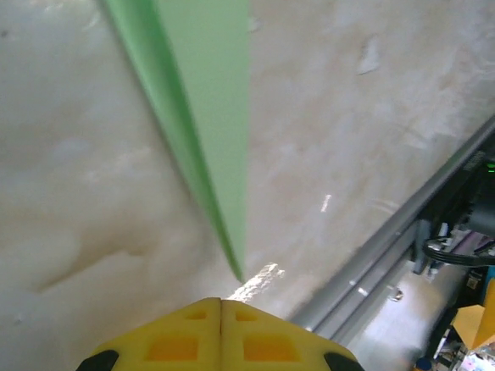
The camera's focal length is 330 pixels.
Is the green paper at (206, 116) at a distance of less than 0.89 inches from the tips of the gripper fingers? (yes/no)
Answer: No.
